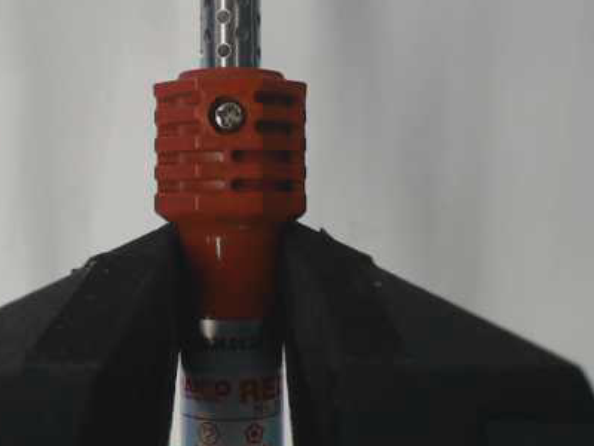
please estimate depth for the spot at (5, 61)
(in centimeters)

20.3 cm

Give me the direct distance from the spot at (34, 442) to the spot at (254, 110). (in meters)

0.082 m

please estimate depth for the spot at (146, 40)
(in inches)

8.2 in

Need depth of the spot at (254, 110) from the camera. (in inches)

5.7 in

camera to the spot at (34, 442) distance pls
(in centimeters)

7.2 cm

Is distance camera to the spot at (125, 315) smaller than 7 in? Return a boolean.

True

